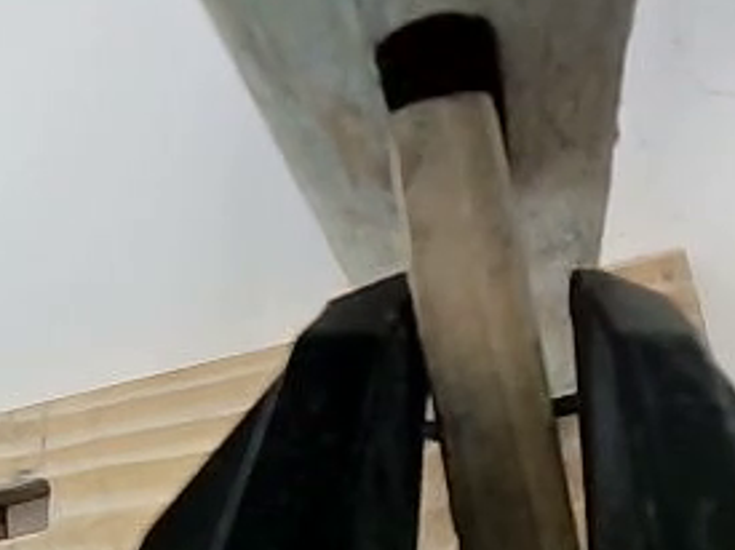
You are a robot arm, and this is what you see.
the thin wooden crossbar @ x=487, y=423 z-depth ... 0.081 metres
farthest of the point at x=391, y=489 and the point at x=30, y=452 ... the point at x=30, y=452
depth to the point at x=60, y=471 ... 0.204 metres
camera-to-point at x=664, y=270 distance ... 0.191 metres
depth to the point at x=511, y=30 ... 0.085 metres
